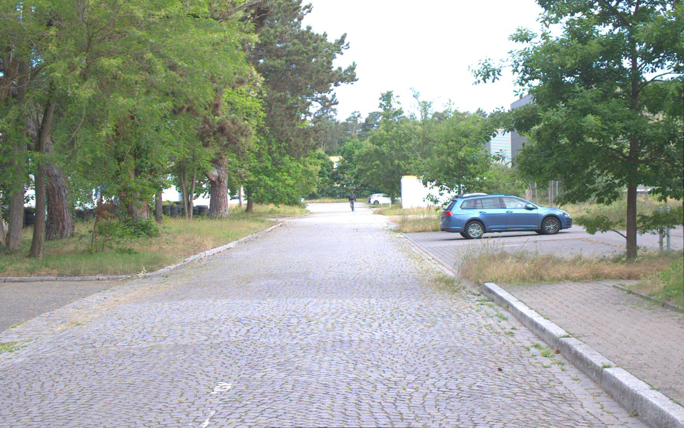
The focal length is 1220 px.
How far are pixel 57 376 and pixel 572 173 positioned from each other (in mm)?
13436

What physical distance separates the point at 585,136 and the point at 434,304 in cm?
472

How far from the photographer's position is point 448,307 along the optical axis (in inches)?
654

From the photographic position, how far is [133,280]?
952 inches

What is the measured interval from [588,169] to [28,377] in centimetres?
1305

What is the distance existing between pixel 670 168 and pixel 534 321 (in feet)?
22.2

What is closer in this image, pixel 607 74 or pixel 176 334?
pixel 176 334

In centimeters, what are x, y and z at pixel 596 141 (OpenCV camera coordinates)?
(468, -124, 2222)

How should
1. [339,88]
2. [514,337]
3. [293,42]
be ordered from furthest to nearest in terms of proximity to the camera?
[293,42]
[339,88]
[514,337]

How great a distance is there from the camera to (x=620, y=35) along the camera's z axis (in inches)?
846

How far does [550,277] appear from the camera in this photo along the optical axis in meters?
19.1

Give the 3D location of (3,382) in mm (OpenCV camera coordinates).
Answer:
(-2977, 1518, 10814)

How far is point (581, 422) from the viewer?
28.5ft

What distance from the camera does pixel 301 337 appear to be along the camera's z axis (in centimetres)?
1319

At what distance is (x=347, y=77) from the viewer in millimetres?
65067

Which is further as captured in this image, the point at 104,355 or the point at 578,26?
the point at 578,26

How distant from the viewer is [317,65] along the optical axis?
186 feet

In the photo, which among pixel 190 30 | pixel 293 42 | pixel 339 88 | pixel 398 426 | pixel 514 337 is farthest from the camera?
pixel 293 42

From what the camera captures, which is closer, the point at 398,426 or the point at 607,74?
the point at 398,426

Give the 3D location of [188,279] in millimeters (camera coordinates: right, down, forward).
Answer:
(-2935, 1351, 23727)

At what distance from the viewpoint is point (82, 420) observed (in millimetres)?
8560

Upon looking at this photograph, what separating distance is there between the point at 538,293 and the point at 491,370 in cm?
652

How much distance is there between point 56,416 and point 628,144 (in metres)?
15.4
